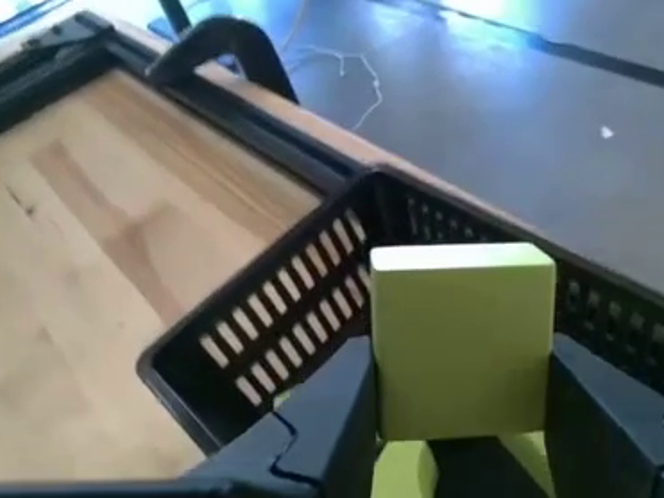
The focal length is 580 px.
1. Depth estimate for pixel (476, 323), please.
9 cm
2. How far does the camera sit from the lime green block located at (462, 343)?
9 cm
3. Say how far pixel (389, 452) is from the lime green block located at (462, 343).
8 cm
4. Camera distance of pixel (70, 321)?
30 cm
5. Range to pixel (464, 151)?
169 cm
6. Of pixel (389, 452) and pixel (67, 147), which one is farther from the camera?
pixel (67, 147)
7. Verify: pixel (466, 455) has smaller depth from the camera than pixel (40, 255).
yes
